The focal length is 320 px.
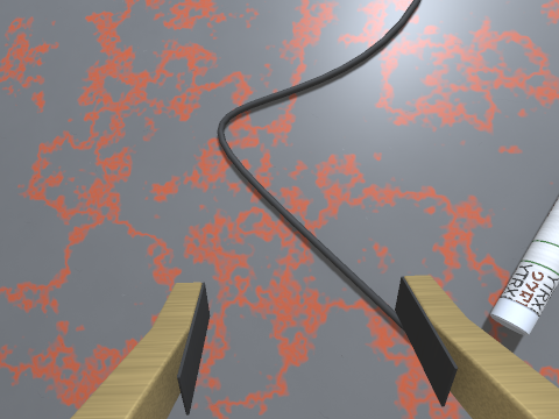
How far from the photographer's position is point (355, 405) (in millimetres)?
186

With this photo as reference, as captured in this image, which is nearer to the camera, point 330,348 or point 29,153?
point 330,348

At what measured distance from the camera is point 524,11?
21.7 cm

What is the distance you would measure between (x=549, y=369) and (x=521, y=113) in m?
0.149

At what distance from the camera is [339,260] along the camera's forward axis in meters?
0.199

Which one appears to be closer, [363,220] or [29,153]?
[363,220]

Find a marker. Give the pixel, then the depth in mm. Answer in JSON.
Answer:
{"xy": [556, 243], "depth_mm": 173}

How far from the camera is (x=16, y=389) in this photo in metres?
0.215

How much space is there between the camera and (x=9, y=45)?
0.274m

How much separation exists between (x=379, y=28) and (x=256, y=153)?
12.4 centimetres

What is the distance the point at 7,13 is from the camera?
28.1cm

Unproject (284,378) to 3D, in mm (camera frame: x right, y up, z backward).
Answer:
(3, -102, -194)

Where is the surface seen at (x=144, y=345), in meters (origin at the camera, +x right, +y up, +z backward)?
(-0.037, -0.037, -0.087)

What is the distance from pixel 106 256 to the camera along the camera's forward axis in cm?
22.5

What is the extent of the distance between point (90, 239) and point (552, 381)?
11.67 inches

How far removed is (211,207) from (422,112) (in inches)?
6.06

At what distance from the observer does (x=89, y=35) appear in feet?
0.866
